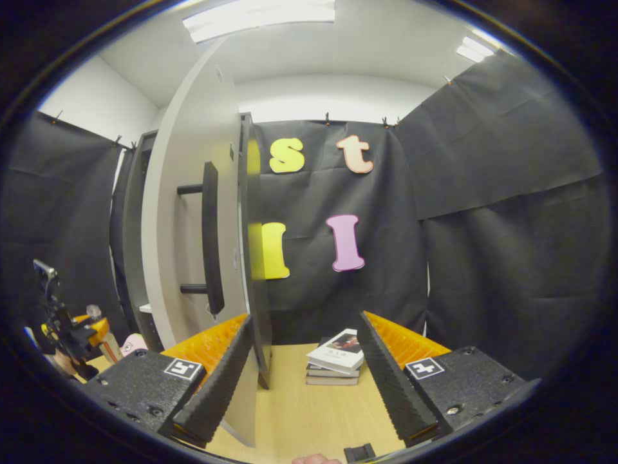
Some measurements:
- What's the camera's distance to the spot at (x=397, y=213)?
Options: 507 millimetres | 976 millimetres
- 976 millimetres
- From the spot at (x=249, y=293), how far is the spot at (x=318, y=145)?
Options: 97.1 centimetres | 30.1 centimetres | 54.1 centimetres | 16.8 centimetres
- 97.1 centimetres
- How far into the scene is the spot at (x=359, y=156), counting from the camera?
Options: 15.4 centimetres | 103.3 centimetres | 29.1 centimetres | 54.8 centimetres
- 103.3 centimetres
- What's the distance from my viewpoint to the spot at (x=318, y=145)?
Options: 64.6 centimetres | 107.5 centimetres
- 107.5 centimetres
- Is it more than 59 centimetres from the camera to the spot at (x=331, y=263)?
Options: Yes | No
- Yes
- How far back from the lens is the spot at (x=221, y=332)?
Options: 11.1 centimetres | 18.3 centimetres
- 11.1 centimetres
